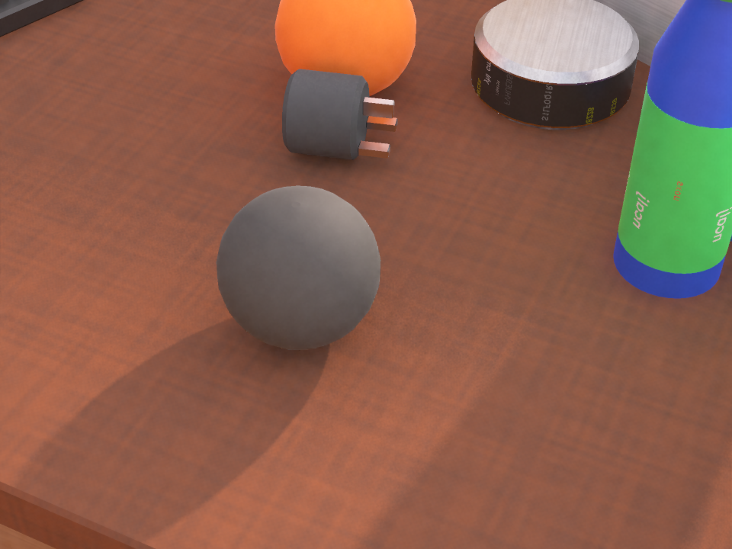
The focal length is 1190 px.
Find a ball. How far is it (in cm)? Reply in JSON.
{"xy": [298, 268], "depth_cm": 45.0}
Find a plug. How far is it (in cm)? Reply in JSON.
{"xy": [334, 116], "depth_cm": 56.2}
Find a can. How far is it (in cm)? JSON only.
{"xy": [553, 62], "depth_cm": 59.2}
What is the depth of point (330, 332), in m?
0.466
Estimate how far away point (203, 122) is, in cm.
61.3
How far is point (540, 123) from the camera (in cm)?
60.3
